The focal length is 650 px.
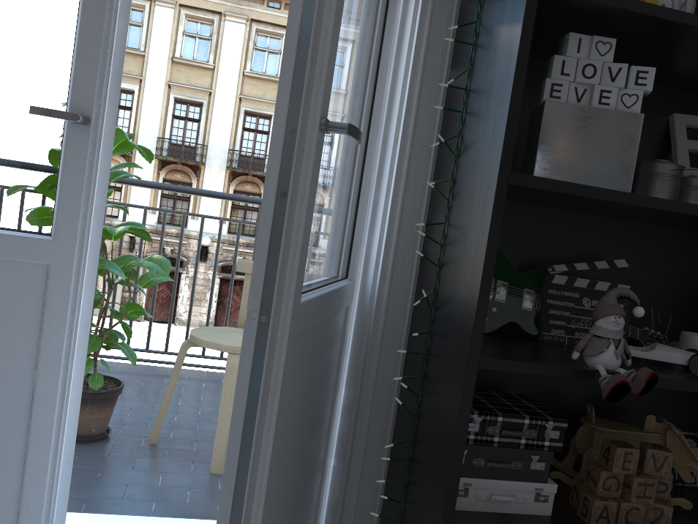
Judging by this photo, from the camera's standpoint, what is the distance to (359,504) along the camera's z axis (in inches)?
55.6

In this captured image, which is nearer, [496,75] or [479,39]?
[496,75]

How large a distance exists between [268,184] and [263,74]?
23.3 metres

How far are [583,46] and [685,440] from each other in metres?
0.81

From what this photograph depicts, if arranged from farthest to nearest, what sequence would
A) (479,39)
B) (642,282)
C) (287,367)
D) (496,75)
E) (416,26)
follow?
(642,282)
(416,26)
(479,39)
(496,75)
(287,367)

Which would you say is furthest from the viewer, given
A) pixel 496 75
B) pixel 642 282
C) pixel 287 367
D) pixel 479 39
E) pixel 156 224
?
pixel 156 224

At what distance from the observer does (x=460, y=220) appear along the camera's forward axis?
1164mm

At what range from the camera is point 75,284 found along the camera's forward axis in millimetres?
1424

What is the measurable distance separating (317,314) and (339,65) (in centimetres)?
42

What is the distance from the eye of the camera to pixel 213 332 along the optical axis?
251 centimetres

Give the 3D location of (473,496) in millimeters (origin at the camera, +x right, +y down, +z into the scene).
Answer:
(226, 427, 1179)

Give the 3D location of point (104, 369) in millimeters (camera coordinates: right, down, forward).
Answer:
(-1261, 552, 3353)

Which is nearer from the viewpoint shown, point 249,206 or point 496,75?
point 496,75

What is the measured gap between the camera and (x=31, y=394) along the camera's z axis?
142 cm

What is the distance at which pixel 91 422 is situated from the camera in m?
2.35

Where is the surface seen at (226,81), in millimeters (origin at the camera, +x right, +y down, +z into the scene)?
(-4309, -6343, 22874)

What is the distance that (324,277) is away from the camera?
47.5 inches

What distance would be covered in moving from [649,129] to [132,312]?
1771mm

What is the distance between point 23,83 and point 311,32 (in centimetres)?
79

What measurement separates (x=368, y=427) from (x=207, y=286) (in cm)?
2251

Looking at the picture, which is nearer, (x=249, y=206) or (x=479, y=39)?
(x=479, y=39)

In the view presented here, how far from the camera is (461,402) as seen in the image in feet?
3.44

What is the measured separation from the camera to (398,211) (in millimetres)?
1374
